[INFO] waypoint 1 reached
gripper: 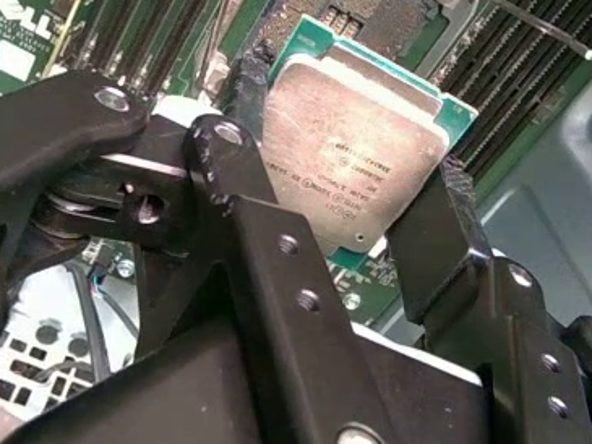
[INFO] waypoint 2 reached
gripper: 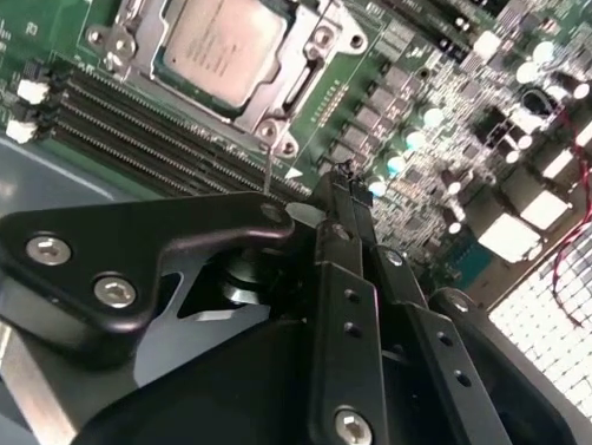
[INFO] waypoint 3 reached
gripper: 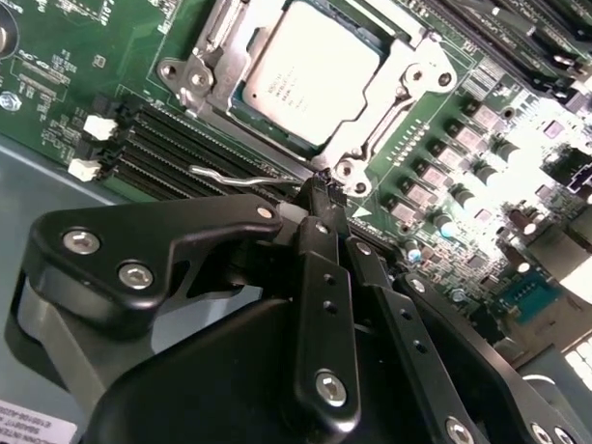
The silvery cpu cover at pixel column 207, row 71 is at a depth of 15 cm.
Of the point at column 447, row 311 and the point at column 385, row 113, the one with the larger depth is the point at column 385, row 113.
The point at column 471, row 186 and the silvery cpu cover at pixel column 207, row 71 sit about 12 cm from each other.
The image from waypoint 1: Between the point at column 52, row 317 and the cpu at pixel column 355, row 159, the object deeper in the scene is the point at column 52, row 317.
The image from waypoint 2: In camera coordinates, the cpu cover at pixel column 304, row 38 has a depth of 19 cm.
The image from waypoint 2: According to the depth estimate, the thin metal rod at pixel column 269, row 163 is 22 cm from the camera.
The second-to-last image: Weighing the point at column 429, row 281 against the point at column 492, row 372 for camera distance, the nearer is the point at column 492, row 372.
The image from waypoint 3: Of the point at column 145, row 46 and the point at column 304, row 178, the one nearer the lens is the point at column 145, row 46.
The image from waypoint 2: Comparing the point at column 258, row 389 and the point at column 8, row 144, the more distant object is the point at column 8, row 144.
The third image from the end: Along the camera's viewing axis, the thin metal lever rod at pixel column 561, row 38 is 22 cm out.
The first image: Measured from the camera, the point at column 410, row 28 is 22 cm away.
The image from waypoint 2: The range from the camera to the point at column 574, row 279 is 18 cm.
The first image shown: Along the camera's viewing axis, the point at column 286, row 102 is 14 cm out.
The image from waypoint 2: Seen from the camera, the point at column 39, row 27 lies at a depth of 20 cm.
